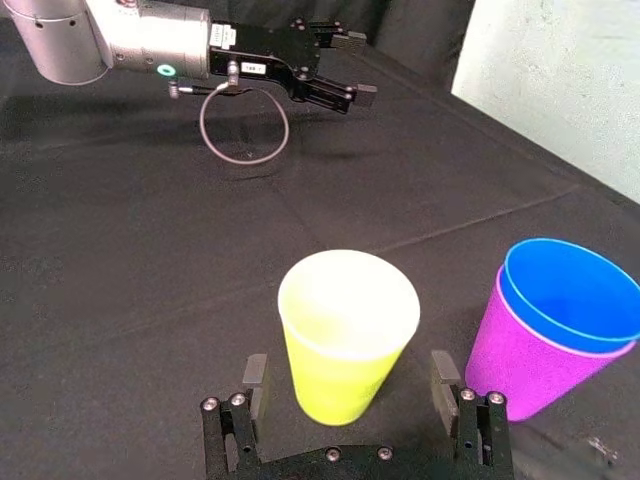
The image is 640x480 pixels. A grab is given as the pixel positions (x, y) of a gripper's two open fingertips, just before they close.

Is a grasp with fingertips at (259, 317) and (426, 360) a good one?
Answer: Yes

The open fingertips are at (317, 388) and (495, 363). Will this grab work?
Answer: No

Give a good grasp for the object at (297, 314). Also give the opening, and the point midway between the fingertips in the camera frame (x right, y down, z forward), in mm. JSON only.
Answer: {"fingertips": [[258, 319], [427, 354]], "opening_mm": 85, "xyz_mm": [9, 45, 194]}

